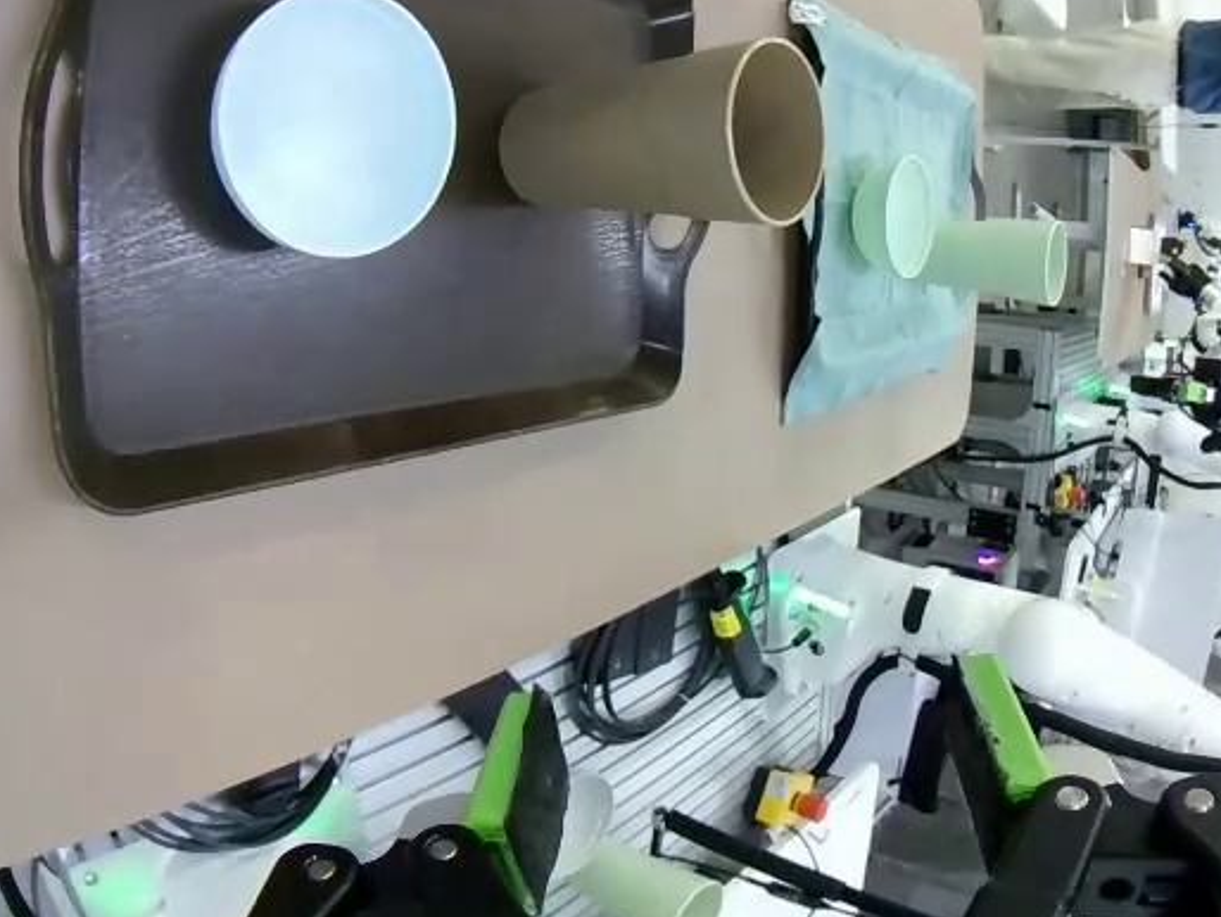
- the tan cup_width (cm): 7.4
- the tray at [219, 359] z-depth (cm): 35.9
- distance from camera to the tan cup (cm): 37.1
